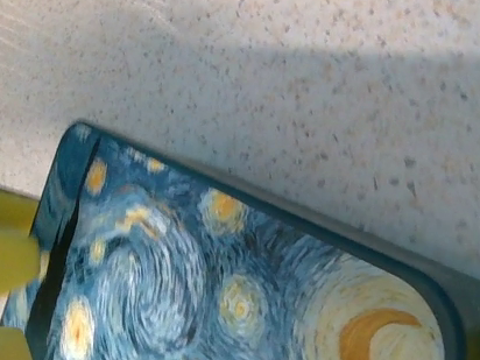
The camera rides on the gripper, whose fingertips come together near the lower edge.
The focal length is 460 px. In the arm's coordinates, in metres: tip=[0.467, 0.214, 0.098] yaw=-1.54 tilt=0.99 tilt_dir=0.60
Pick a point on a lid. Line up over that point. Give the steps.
Lid: pixel (247, 316)
Where the gripper would land: (284, 348)
Offset right in the picture ~ -0.011 m
Offset up in the picture ~ 0.007 m
Picture right, in the arm's axes = (cos(yaw), sin(yaw)) = (cos(-1.54), sin(-1.54)) = (0.031, -1.000)
Picture up, in the arm's axes = (-sin(yaw), cos(yaw)) = (1.000, 0.031)
Move = offset right * picture right + offset up * picture up = -0.011 * (0.031, -1.000) + 0.007 * (1.000, 0.031) = (0.007, 0.011) m
Goal = tip + move = (0.467, 0.214) + (0.007, 0.011) = (0.474, 0.225) m
Distance to move = sqrt(0.007**2 + 0.011**2) = 0.013 m
Lined up already (within 0.02 m)? 0.013 < 0.02, so yes
